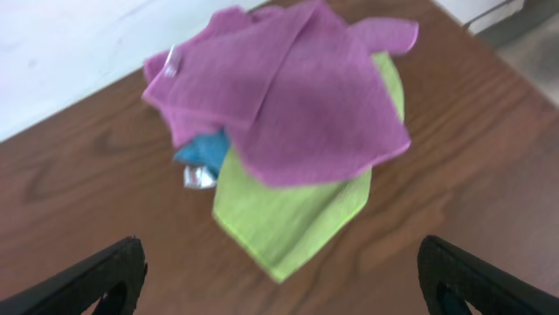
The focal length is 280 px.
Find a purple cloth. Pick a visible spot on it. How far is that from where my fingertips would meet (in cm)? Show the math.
Where the fingertips would meet: at (276, 260), depth ≈ 9.5 cm
Purple cloth: at (278, 81), depth ≈ 25.8 cm
Ahead = object depth - fingertip depth = 25.8 - 9.5 = 16.3 cm
Right of the fingertips ≈ 0.1 cm
Down from the fingertips ≈ -10.2 cm
Total distance = sqrt(ahead^2 + right^2 + down^2) = sqrt(16.3^2 + 0.1^2 + (-10.2)^2) = 19.2 cm
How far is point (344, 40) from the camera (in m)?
0.26
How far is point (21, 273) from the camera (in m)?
0.30
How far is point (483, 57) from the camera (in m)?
0.33
